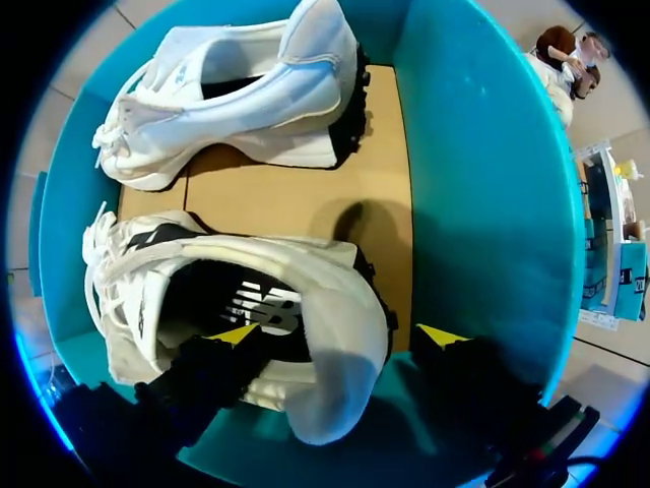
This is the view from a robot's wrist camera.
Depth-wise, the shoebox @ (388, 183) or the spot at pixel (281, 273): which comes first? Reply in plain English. The spot at pixel (281, 273) is the nearer one.
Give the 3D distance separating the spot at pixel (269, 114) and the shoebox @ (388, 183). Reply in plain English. Approximately 10.6 centimeters.
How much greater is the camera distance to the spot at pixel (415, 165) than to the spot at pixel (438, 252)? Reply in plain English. Around 2.6 centimeters, I think.
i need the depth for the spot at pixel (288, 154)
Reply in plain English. About 14.4 centimeters from the camera.
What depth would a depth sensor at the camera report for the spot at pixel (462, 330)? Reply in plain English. It's about 9.0 centimeters away.
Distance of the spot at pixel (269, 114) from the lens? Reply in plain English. The spot at pixel (269, 114) sits about 9.0 centimeters away.
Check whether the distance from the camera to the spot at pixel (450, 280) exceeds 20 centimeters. No.
